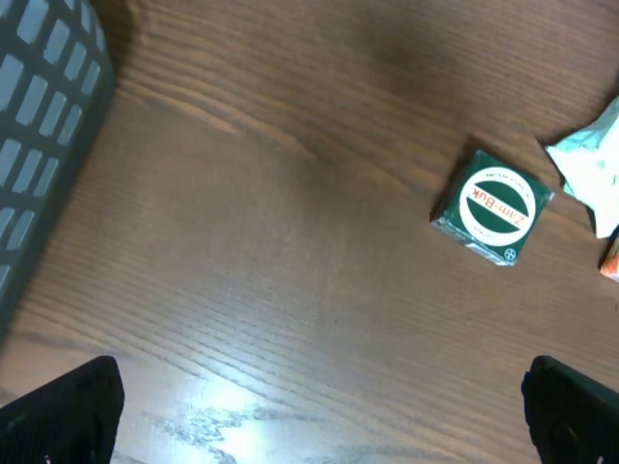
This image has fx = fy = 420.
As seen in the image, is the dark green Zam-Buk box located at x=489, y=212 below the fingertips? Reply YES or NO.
NO
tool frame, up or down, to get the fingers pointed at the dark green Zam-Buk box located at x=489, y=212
down
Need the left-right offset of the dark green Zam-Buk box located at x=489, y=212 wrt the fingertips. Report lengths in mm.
right: 122 mm
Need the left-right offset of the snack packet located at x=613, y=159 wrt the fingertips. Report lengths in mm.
right: 210 mm
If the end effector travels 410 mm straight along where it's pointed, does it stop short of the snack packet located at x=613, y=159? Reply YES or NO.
NO
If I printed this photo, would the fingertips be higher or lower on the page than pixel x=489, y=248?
lower
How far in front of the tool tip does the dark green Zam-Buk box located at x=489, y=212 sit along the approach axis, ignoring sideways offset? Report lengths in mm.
204 mm
